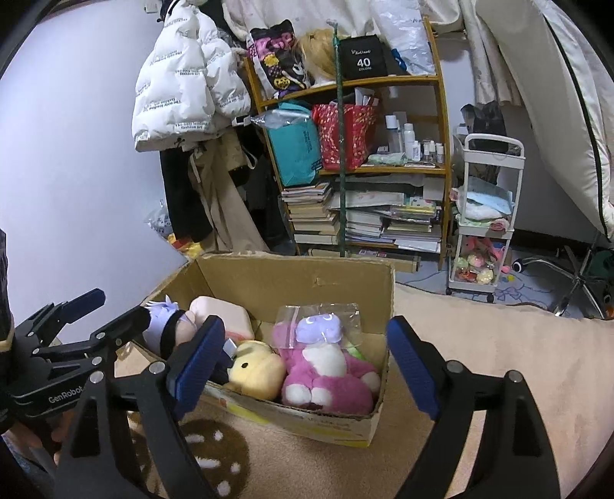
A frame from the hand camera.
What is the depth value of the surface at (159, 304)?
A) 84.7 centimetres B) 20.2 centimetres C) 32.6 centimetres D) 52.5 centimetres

B) 20.2 centimetres

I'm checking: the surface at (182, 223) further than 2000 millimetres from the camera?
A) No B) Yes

A) No

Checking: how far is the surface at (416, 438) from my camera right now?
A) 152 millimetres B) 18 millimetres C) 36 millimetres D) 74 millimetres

A) 152 millimetres

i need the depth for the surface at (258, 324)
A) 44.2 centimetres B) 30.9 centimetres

B) 30.9 centimetres

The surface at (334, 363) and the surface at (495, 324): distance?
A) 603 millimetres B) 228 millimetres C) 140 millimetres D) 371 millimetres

B) 228 millimetres

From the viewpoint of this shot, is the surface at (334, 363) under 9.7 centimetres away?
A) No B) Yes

A) No

